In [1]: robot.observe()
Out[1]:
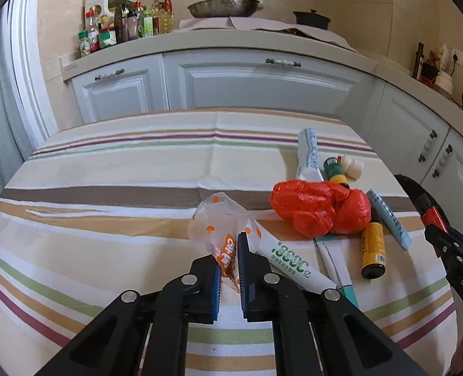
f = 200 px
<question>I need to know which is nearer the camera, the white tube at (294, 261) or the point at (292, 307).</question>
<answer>point at (292, 307)</answer>
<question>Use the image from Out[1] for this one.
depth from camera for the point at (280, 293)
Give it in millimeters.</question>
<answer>68</answer>
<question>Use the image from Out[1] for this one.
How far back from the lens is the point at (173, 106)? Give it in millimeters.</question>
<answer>640</answer>
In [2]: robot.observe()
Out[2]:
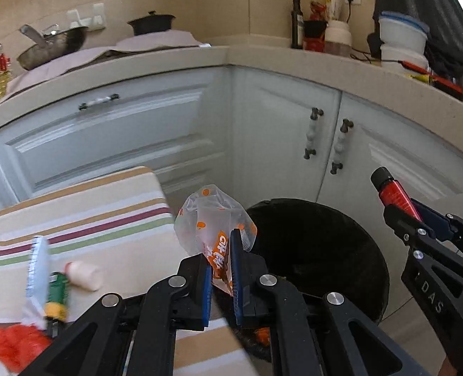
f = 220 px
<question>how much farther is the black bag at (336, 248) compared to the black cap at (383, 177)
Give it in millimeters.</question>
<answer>206</answer>
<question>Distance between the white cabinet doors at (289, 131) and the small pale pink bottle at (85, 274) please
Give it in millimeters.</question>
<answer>506</answer>
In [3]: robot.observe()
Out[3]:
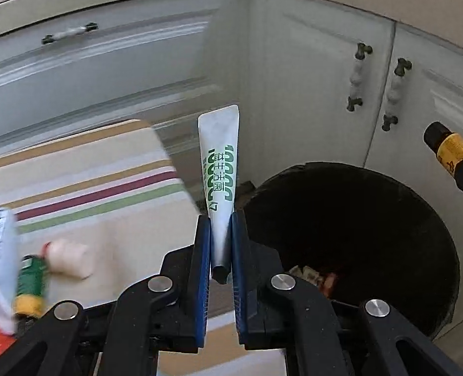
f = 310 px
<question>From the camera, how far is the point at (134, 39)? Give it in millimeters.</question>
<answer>564</answer>
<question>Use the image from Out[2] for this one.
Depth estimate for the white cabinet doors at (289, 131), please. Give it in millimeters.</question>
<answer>517</answer>
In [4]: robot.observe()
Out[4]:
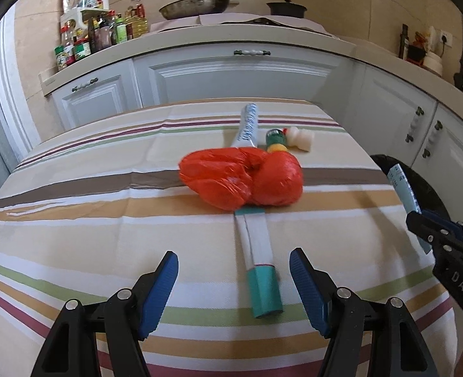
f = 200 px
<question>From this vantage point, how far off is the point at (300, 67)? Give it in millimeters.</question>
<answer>582</answer>
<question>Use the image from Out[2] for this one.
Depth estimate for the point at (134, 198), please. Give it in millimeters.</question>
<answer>277</answer>
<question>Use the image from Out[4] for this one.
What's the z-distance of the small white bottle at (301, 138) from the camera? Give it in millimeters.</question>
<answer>217</answer>
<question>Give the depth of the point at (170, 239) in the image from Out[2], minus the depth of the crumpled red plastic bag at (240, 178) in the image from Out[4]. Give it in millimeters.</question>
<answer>74</answer>
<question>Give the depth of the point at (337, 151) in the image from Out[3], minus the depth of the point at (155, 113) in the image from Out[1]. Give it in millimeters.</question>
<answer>207</answer>
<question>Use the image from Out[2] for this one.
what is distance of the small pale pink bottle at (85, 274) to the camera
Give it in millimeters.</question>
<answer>154</answer>
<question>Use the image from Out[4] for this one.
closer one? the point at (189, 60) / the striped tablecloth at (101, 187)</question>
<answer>striped tablecloth at (101, 187)</answer>
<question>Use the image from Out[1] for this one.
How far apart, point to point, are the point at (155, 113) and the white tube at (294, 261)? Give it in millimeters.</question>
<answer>378</answer>
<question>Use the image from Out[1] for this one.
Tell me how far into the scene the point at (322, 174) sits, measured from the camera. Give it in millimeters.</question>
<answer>228</answer>
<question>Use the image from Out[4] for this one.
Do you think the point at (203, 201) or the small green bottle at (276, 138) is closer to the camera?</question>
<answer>point at (203, 201)</answer>
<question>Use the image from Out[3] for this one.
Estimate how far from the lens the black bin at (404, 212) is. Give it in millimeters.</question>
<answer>364</answer>
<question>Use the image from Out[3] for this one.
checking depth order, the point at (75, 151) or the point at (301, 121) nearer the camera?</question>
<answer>point at (75, 151)</answer>
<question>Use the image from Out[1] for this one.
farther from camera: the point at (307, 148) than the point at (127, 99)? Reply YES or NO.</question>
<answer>NO</answer>
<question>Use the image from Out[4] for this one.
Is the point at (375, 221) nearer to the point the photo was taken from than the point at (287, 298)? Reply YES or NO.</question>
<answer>NO</answer>
